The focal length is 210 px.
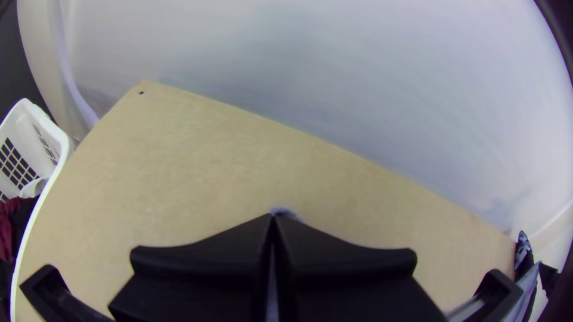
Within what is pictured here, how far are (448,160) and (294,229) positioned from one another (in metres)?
0.364

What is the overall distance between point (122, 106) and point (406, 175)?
0.471 meters

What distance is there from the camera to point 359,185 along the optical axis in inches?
8.26

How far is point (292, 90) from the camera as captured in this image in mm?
271

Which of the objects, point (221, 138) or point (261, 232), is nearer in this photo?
point (261, 232)

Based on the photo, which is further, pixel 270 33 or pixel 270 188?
pixel 270 33

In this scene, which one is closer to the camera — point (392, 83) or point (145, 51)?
point (392, 83)

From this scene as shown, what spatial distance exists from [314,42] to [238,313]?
9.98 inches

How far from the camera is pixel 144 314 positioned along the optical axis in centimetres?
2.8

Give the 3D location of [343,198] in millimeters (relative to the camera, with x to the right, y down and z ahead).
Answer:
(72, 34, 197)

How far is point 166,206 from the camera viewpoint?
158mm

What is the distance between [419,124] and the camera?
0.244 metres

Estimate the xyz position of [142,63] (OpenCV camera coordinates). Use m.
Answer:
(-0.231, -0.182, 0.282)

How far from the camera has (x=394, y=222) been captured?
193 millimetres

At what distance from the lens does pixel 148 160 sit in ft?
0.580

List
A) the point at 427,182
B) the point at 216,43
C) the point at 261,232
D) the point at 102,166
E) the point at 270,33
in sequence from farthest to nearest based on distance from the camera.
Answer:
the point at 427,182, the point at 216,43, the point at 270,33, the point at 102,166, the point at 261,232

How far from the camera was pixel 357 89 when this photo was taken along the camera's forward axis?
0.787 feet

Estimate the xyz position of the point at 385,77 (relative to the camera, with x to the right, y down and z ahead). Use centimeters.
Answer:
(14.3, -11.0, 21.3)

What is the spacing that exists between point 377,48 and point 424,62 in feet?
0.212

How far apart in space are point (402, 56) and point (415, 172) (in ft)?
0.737

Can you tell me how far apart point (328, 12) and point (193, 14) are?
0.171 metres

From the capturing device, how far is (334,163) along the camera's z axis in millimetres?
220

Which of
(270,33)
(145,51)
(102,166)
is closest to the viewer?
(102,166)
